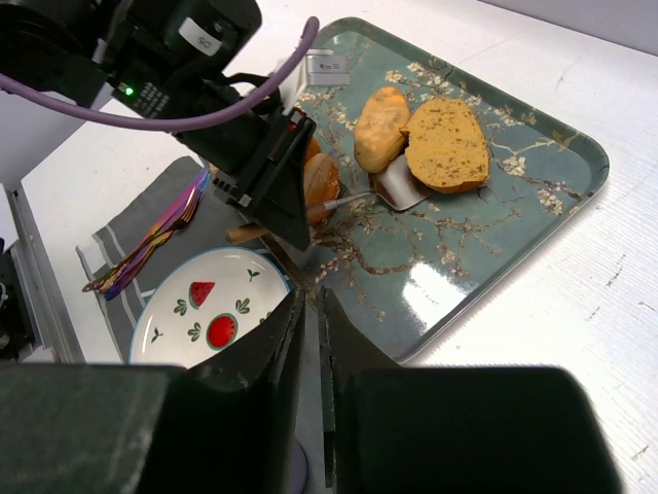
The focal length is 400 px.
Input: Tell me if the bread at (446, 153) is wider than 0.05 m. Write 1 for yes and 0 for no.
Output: 1
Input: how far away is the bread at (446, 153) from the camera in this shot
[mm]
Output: 402 mm.
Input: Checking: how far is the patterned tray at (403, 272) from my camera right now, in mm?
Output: 400 mm.
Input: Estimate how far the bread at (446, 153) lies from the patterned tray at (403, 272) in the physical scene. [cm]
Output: 12.6 cm.
